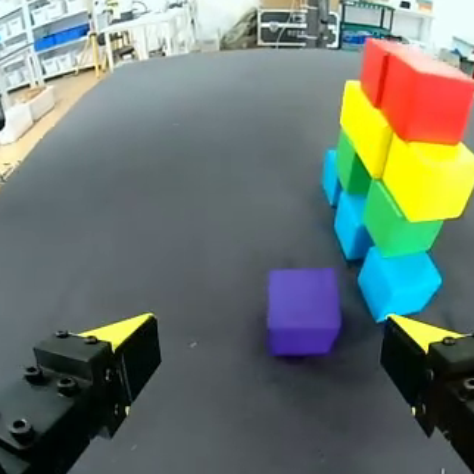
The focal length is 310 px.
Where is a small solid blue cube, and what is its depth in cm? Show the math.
Position in the image: (352, 234)
Edge pixels: (347, 192), (356, 259)
Apparent size = √((356 - 347)² + (259 - 192)²) = 68 px
Real size ≈ 3.9 cm
Depth = focal length × real size / apparent size = 310 × 3.9 / 68 = 17.8 cm
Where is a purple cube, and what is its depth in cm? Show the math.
Position in the image: (303, 317)
Edge pixels: (268, 313), (340, 311)
Apparent size = √((340 - 268)² + (313 - 311)²) = 72 px
Real size ≈ 3.0 cm
Depth = focal length × real size / apparent size = 310 × 3.0 / 72 = 12.9 cm
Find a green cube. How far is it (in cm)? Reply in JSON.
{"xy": [398, 236], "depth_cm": 13.3}
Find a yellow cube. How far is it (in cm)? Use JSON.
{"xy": [365, 125], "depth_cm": 14.7}
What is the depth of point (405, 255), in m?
0.145
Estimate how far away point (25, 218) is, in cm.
20.1
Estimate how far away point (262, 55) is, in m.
0.551
